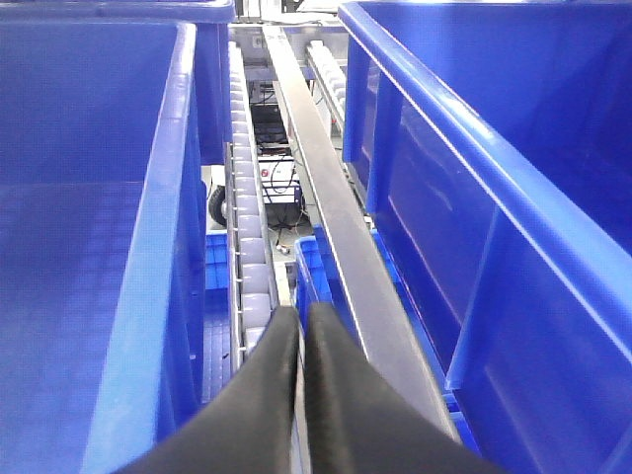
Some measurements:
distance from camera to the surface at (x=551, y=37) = 505 mm
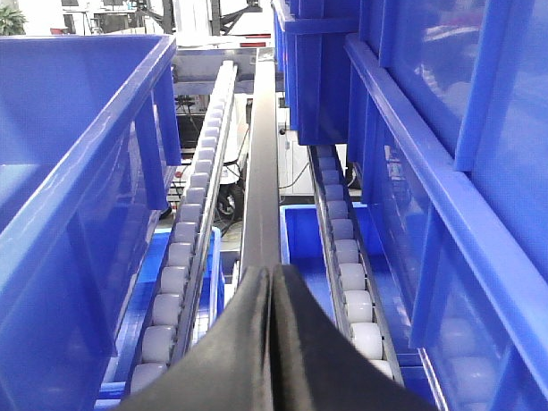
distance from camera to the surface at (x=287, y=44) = 538 mm
